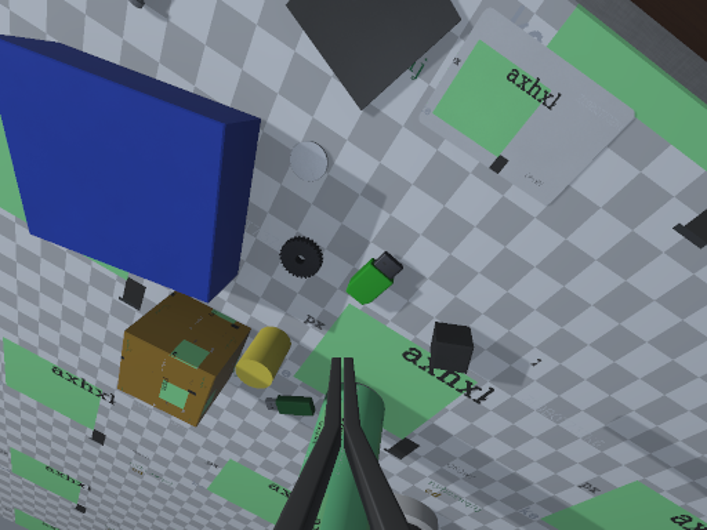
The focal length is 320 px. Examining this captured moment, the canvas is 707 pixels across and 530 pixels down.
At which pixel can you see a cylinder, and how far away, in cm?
(264, 358), 23.1 cm

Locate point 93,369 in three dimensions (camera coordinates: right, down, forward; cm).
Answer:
(-27.7, 11.1, 34.0)

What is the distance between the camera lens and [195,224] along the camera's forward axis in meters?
0.179

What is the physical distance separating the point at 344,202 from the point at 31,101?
0.556 ft

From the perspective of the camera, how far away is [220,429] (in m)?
0.347

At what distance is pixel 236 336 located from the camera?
0.252 metres

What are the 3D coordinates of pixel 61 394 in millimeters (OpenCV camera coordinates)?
(-345, 153, 378)

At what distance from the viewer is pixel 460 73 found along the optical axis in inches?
6.10

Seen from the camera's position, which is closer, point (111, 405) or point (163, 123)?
point (163, 123)

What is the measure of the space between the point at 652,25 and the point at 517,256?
1.039 meters

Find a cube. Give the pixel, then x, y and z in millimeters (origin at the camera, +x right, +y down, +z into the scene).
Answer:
[452, 347], at (63, 53, 204)

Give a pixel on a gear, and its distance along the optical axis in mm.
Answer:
[304, 250], 211 mm

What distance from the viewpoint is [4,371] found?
0.379m

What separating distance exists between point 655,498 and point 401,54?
0.392 m

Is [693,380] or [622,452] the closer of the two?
[693,380]

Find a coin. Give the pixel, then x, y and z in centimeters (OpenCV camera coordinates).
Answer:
(308, 160), at (-2.6, -6.1, 18.8)

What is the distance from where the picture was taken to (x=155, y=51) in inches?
7.01

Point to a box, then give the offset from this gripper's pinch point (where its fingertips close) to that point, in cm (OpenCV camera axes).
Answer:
(127, 166), offset (-11.6, -9.9, 3.0)

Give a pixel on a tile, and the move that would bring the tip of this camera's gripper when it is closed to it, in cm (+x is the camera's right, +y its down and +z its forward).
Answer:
(373,37), offset (1.4, -15.5, 1.3)

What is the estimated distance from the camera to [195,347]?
0.229 m

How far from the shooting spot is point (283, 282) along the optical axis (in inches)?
9.29

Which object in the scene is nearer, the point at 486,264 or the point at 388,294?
the point at 486,264

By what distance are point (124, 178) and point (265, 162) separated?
0.076 m
